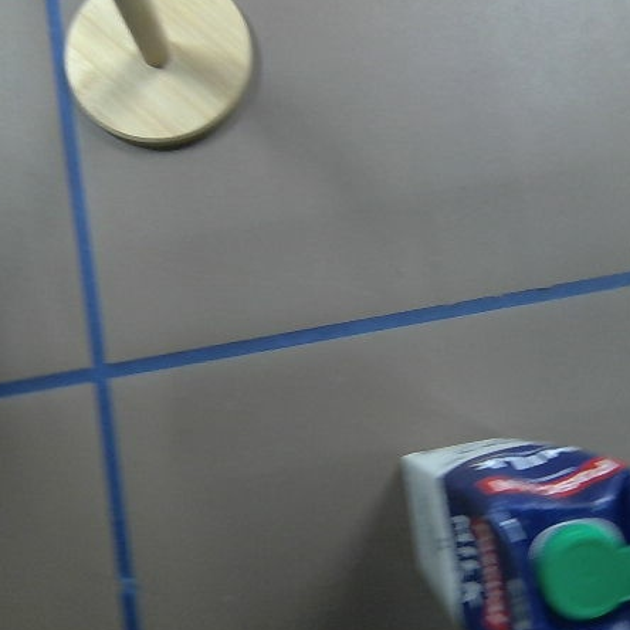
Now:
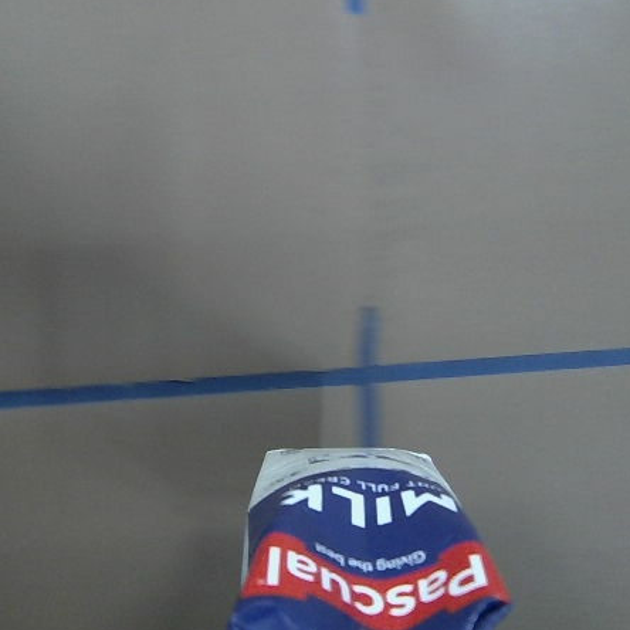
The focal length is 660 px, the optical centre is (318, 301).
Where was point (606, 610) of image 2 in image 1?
out of view
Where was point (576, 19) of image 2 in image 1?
out of view
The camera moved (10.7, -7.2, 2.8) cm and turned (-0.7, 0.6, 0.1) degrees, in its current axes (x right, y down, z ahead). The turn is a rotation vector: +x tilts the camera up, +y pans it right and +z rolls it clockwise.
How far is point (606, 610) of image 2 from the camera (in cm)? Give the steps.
Same point in image 1: out of view, so can't triangulate
Estimated depth ≈ 36.1 cm
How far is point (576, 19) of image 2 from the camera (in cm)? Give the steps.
Same point in image 1: out of view, so can't triangulate
Estimated depth ≈ 37.8 cm
